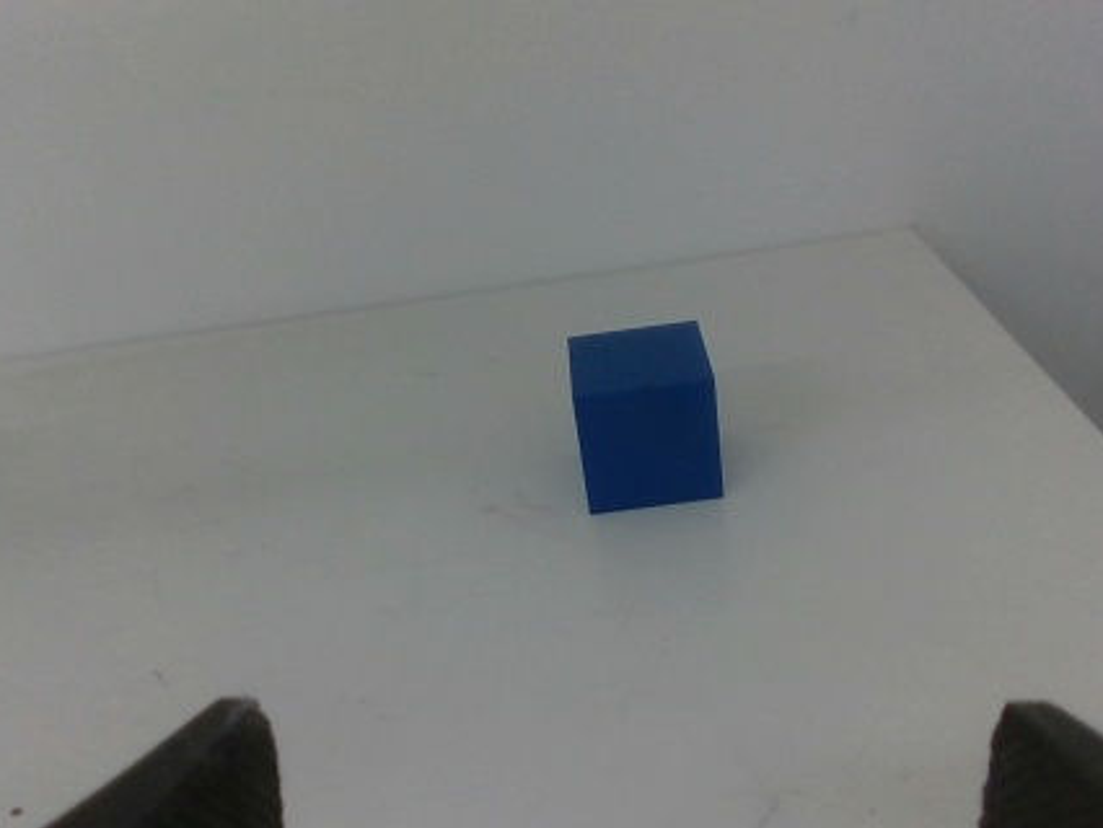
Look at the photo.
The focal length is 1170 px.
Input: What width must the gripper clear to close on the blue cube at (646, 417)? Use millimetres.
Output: 51 millimetres
